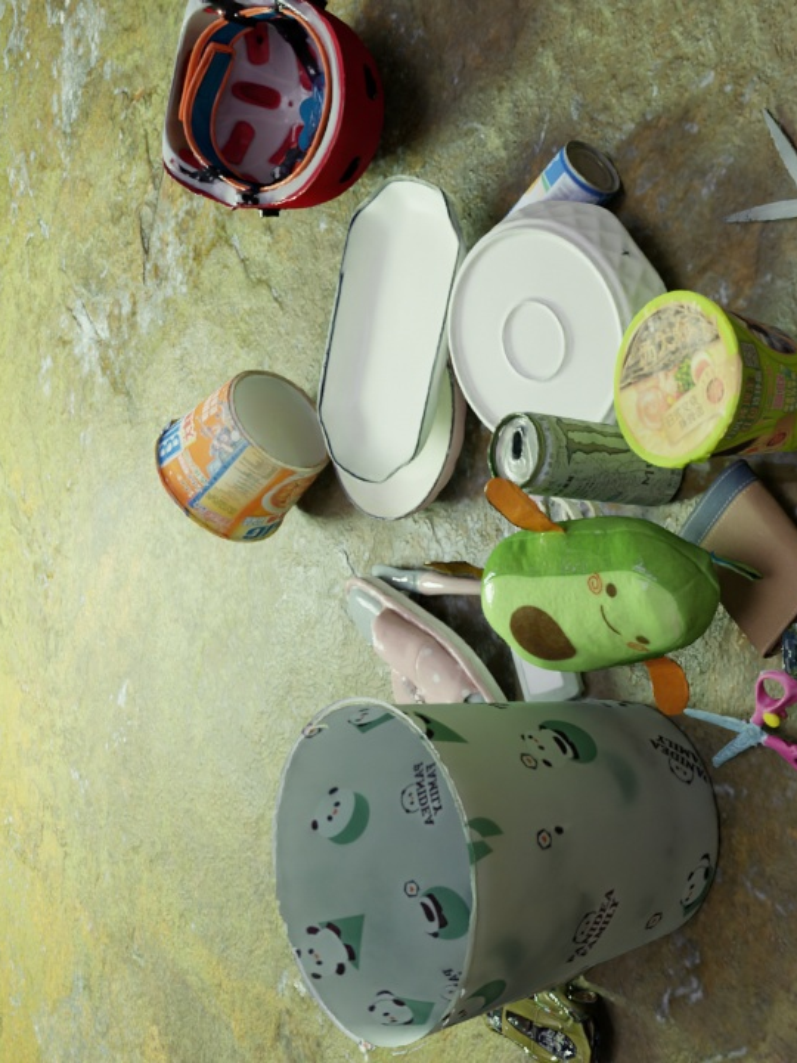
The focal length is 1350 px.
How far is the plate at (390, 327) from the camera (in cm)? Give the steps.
Edge pixels: (415, 179), (362, 479)
Real size: about 26.5 cm
Apparent size = sqrt((415 - 362)^2 + (479 - 179)^2) = 305 px
Distance from the camera = focal length * real size / apparent size = 1350 * 26.5 / 305 = 117.3 cm
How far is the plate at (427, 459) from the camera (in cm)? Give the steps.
Edge pixels: (351, 502), (464, 399)
Real size: about 13.9 cm
Apparent size = sqrt((464 - 351)^2 + (502 - 399)^2) = 153 px
Distance from the camera = focal length * real size / apparent size = 1350 * 13.9 / 153 = 122.6 cm
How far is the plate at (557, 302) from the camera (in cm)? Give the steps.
Edge pixels: (559, 200), (560, 417)
Real size: about 16.8 cm
Apparent size = sqrt((560 - 559)^2 + (417 - 200)^2) = 217 px
Distance from the camera = focal length * real size / apparent size = 1350 * 16.8 / 217 = 104.5 cm
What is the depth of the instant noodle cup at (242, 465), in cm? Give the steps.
Edge pixels: (174, 501), (312, 401)
Real size: about 16.8 cm
Apparent size = sqrt((312 - 174)^2 + (501 - 401)^2) = 170 px
Distance from the camera = focal length * real size / apparent size = 1350 * 16.8 / 170 = 133.4 cm
